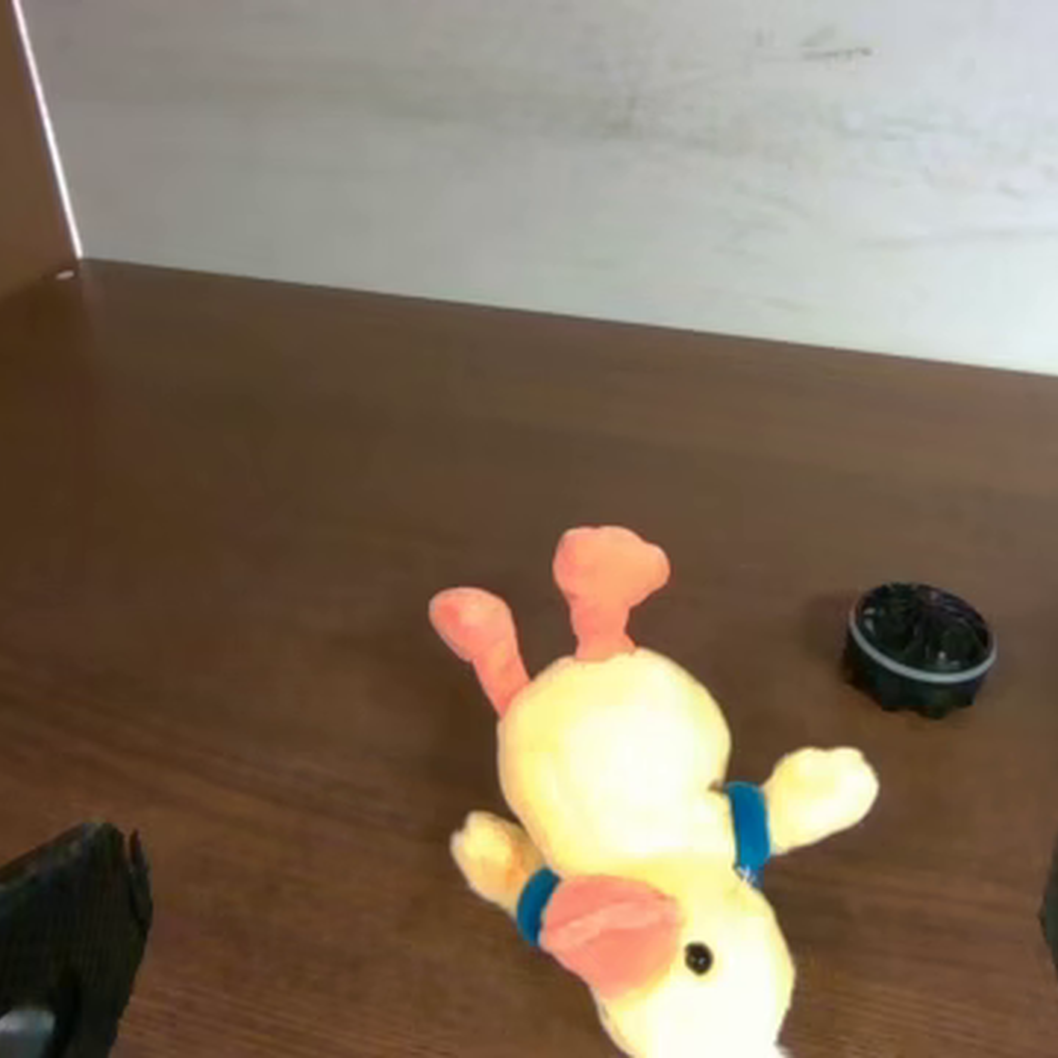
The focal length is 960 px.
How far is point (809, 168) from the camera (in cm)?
55.8
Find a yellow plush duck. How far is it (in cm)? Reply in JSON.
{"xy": [621, 877], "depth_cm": 22.7}
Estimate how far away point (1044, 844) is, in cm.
30.1
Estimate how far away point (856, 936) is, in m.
0.273
